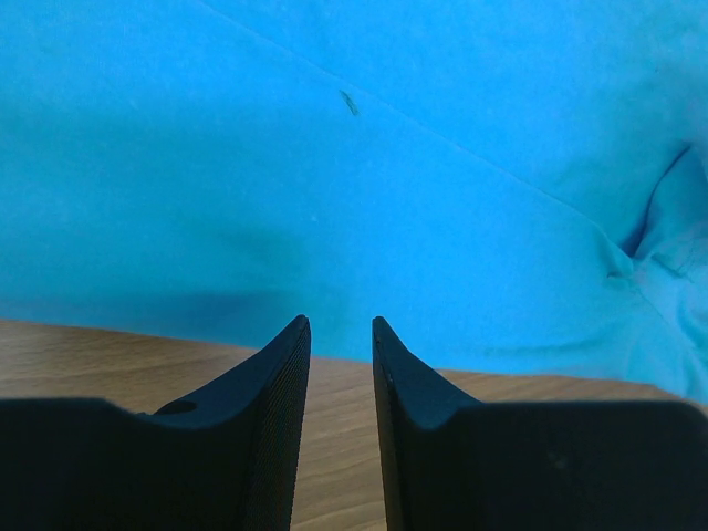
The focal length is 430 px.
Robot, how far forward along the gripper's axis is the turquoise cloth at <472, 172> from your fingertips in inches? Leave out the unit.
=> 3.6
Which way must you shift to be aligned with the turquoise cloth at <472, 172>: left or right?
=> right
